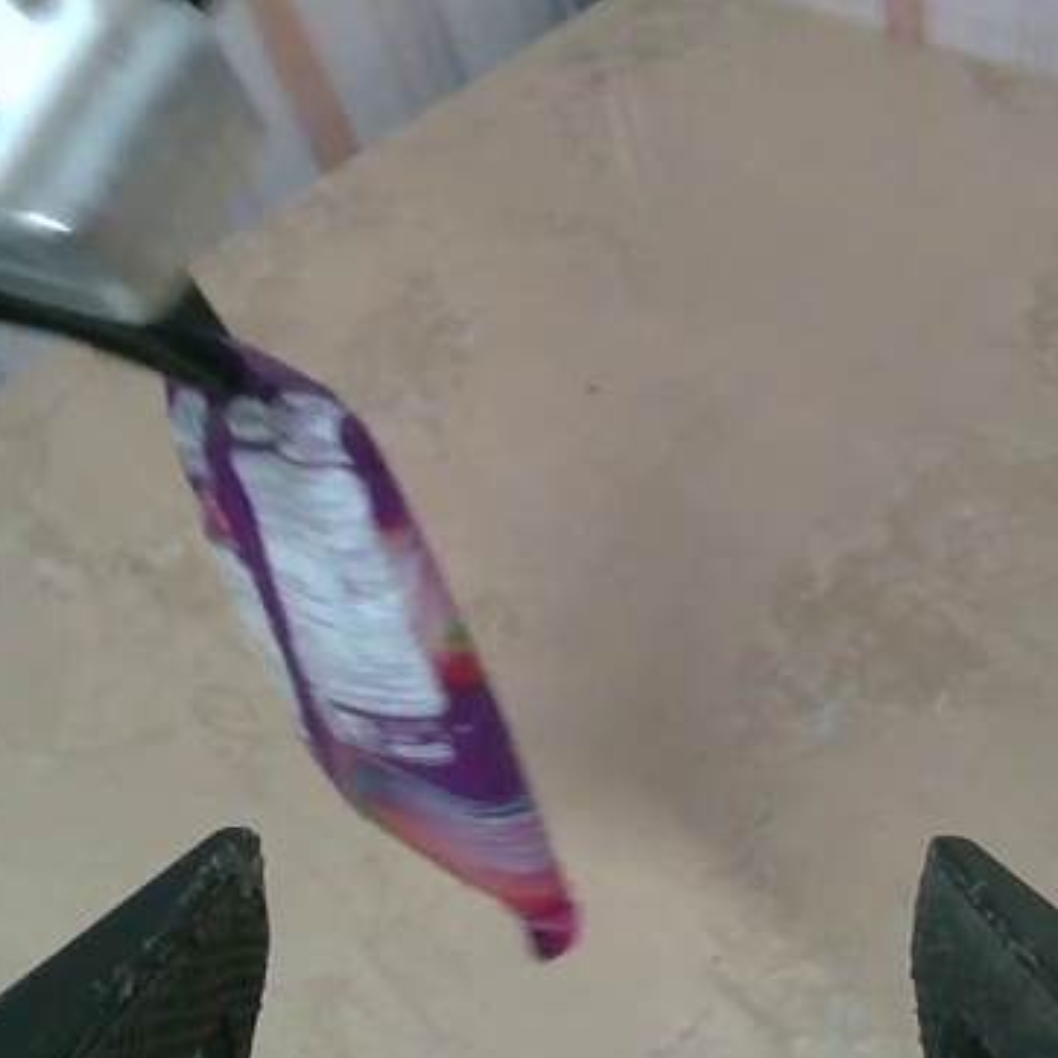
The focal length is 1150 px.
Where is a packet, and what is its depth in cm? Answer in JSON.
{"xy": [358, 629], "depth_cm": 25.9}
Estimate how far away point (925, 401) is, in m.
0.524
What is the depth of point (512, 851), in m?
0.273
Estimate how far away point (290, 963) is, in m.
0.420
